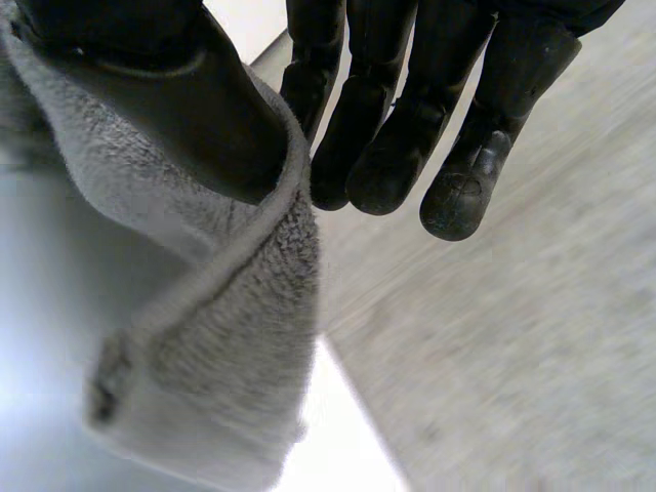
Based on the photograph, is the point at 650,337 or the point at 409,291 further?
the point at 409,291

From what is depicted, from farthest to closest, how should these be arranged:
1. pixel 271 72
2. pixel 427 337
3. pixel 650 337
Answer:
pixel 271 72 > pixel 427 337 > pixel 650 337

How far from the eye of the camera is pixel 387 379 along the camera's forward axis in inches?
24.21

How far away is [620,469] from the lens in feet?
1.54

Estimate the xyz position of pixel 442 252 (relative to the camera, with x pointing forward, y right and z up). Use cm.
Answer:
(61.5, 17.9, -1.5)

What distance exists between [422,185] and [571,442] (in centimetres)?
40.2

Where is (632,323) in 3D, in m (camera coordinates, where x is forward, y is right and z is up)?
(0.491, 0.379, -0.099)

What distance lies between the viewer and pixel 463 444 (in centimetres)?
55.0

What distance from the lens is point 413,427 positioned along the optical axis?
585mm

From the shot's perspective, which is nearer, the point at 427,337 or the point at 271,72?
the point at 427,337

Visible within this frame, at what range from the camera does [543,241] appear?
0.55m

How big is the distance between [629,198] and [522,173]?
0.438 ft

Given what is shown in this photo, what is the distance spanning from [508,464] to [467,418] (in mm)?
71

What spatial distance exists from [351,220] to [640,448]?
483 mm

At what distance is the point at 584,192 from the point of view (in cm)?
54.2

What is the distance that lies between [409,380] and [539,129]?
0.41 m

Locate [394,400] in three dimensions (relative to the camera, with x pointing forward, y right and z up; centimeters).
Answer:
(60.5, 10.5, -23.7)

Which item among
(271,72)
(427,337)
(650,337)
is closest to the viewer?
(650,337)

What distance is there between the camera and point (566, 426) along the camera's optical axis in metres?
0.50

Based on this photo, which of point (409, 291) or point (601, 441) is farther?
point (409, 291)

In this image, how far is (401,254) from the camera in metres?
0.64

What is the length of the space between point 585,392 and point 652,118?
36.4cm

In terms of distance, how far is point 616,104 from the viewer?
543mm
